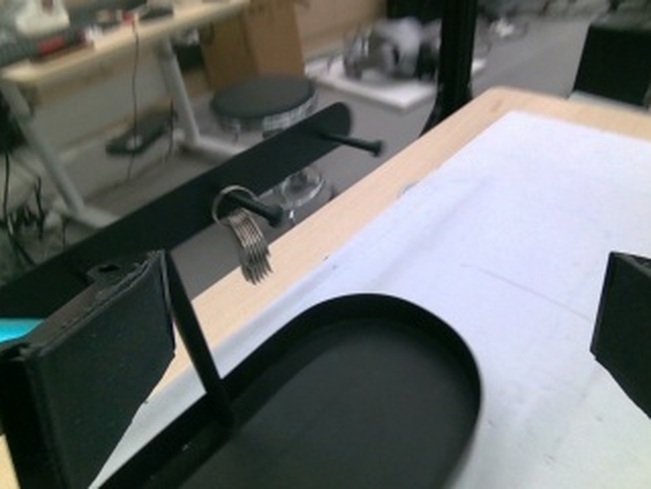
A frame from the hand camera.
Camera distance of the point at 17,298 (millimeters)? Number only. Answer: 157
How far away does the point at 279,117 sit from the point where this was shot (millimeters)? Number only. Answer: 1194
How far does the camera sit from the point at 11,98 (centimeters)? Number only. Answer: 138.7
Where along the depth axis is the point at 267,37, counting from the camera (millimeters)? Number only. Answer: 2027
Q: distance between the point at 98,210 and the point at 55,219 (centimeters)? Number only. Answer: 19.3
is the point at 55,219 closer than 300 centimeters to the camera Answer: yes
